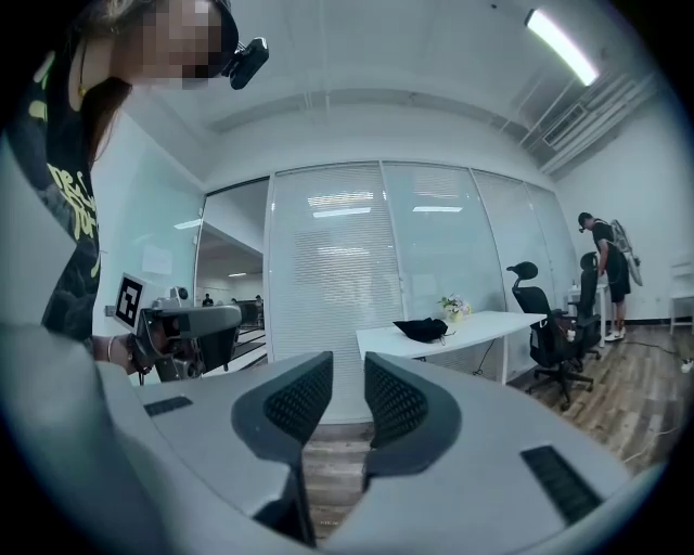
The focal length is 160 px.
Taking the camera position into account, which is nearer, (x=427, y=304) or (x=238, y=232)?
(x=427, y=304)

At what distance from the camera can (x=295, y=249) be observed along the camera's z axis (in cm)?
134.8

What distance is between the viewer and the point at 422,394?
56mm

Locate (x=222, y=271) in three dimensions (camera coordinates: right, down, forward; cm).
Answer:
(-146.3, -3.9, 162.5)

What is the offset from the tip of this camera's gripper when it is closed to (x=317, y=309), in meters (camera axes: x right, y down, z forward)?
(-0.243, 0.221, 1.155)

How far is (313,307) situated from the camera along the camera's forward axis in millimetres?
1265

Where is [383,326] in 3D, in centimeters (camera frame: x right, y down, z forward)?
(27.2, 40.9, 123.6)

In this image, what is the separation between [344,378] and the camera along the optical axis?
1.164 meters

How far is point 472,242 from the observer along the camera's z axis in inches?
52.70

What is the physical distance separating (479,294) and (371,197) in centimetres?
134.7

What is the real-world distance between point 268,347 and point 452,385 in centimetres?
144.7

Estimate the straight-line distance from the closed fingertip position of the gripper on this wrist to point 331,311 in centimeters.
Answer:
118.3

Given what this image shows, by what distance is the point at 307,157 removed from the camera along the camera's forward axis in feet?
4.894

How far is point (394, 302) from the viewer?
126.7 cm

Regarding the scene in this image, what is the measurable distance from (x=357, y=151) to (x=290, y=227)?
109.0cm

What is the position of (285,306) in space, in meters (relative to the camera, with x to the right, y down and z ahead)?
(-0.512, 0.255, 1.265)

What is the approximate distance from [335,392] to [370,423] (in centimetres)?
41.4

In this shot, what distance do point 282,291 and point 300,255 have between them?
0.335 metres

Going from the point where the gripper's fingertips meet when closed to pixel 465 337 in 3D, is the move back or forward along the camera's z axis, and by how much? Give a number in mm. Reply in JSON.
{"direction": "forward", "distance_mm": 580}

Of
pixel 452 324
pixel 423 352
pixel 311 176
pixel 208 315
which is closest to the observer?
pixel 208 315

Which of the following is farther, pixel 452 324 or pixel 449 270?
pixel 449 270

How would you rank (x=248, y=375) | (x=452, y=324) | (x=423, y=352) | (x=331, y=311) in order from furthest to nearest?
(x=331, y=311) > (x=452, y=324) > (x=423, y=352) > (x=248, y=375)

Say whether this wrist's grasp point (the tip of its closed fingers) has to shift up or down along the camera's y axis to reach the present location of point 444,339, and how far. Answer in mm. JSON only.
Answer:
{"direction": "down", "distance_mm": 272}

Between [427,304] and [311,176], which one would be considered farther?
[311,176]

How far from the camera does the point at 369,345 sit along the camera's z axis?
2.634ft

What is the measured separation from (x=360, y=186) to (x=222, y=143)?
2.164m

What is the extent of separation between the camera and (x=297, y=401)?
0.254 feet
